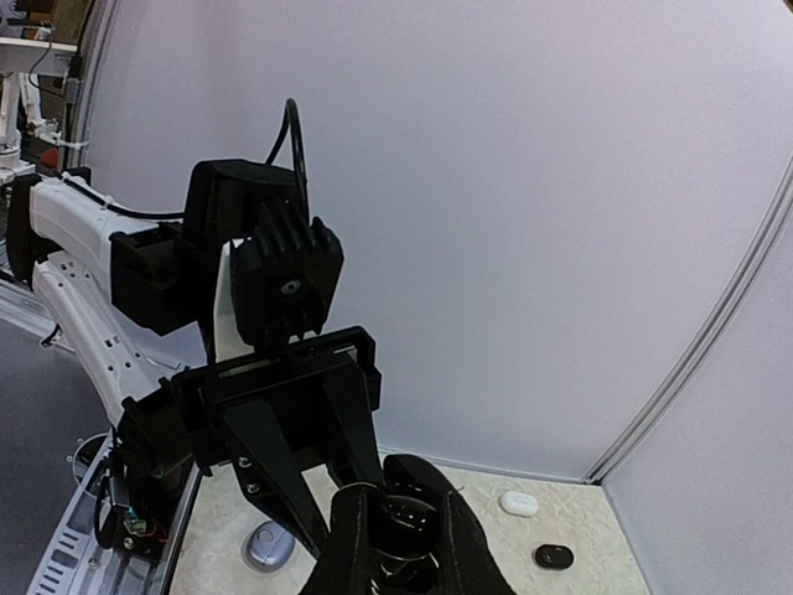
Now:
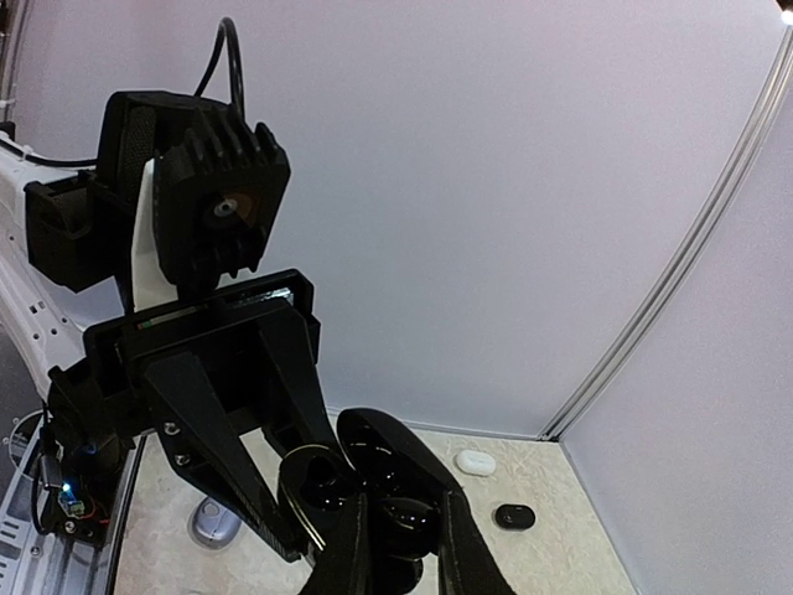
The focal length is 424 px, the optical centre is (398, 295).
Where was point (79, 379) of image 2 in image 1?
[152, 411]
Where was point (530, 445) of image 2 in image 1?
[574, 488]
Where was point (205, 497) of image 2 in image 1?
[261, 524]
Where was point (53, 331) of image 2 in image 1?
[127, 364]
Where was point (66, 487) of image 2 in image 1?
[129, 507]
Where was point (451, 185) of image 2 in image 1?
[504, 239]
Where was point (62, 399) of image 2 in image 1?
[134, 427]
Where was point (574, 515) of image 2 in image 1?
[612, 557]
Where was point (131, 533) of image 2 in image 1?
[187, 553]
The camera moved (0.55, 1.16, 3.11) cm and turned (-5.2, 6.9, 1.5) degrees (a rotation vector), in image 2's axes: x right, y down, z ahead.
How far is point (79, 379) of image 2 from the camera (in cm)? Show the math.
Same point in image 1: (152, 411)
Lens distortion: too large to triangulate
Depth by eye ≈ 28.3 cm
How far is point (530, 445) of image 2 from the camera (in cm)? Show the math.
Same point in image 1: (574, 488)
Lens distortion: too large to triangulate
Depth by eye ≈ 71.7 cm
